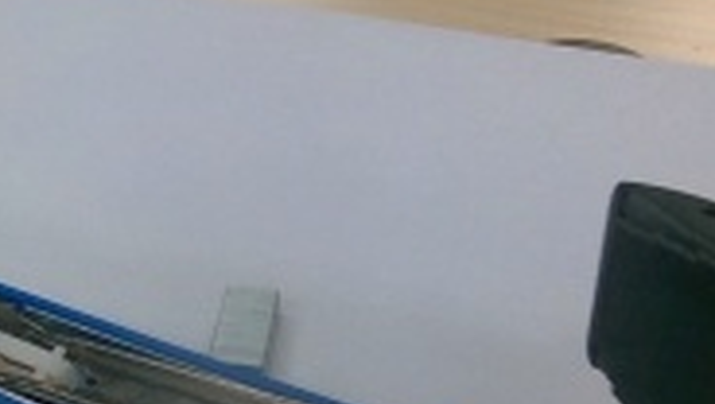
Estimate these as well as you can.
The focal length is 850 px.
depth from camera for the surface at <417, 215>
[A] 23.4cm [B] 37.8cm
A

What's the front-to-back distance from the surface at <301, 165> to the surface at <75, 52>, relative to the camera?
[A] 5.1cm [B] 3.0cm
A

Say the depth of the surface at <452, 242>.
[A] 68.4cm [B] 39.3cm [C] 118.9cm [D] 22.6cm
D

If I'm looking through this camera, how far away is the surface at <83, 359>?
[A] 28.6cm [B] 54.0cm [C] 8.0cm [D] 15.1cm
D

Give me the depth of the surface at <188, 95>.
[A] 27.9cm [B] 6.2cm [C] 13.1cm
A

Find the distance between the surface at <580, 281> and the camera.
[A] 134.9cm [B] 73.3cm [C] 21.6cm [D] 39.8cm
C

